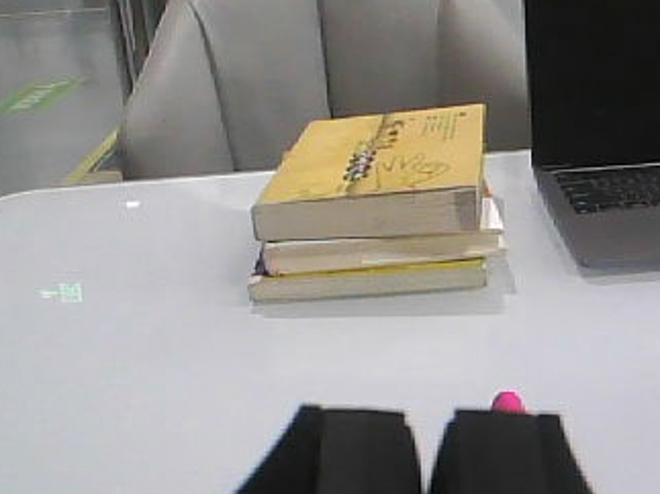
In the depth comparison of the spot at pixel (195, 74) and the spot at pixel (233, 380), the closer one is the spot at pixel (233, 380).
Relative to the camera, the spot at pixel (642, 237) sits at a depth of 66.6 cm.
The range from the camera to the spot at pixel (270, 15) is 117.7 cm.
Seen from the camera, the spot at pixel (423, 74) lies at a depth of 117.4 cm.
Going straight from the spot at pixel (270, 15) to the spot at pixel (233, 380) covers 70.6 cm.
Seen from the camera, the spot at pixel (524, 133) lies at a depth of 110.2 cm.
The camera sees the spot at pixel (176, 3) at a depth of 118.8 cm.
